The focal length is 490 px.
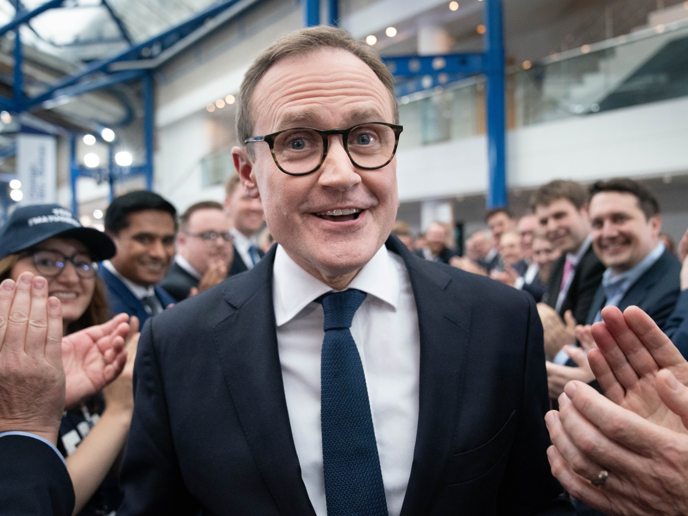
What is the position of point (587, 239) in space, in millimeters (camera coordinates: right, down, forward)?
(1665, -128, 3412)

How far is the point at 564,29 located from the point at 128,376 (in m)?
11.7

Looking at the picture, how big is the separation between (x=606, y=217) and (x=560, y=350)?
87 cm

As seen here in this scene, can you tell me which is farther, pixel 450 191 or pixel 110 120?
pixel 110 120

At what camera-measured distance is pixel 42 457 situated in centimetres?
110

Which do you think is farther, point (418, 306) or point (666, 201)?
point (666, 201)

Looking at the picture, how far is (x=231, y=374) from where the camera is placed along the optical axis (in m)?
1.19

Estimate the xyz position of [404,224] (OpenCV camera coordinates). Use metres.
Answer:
(0.68, -0.37, 5.55)

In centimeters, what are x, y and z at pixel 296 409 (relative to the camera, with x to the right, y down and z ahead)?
(-12, 37, 120)

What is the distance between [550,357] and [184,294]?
2281 mm

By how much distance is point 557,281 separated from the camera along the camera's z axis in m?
3.75

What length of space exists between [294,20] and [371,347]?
12298 mm

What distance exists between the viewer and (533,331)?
4.26 ft

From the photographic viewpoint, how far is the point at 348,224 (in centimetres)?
119

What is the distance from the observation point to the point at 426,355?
1.19m

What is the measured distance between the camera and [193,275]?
3597 millimetres

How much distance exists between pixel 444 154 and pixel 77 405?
8.77m

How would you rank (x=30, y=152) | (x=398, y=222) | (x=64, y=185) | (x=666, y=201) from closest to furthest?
(x=398, y=222)
(x=666, y=201)
(x=30, y=152)
(x=64, y=185)

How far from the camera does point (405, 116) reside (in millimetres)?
9354

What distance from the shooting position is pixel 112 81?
1491cm

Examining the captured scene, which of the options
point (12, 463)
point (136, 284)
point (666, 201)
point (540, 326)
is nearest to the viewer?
point (12, 463)

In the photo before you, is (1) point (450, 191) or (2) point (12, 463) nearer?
(2) point (12, 463)

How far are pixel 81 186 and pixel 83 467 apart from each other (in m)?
21.5
